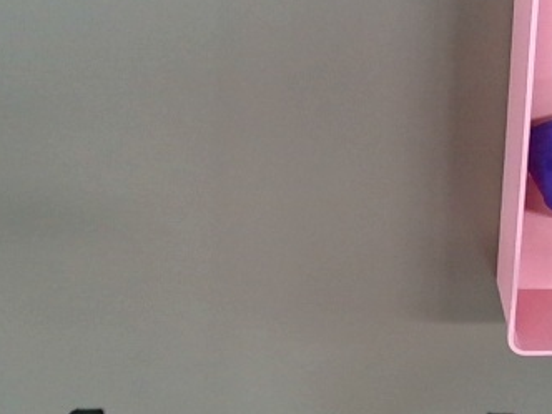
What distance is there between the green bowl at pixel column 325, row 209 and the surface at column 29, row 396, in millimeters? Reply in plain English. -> I can't tell, because I don't see any green bowl.
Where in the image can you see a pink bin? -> column 524, row 125
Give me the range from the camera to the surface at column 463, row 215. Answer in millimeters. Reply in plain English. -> The distance from the camera to the surface at column 463, row 215 is 584 millimeters.
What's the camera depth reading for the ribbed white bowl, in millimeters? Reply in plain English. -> I can't spot any ribbed white bowl.
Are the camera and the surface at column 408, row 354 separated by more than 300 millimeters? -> Yes
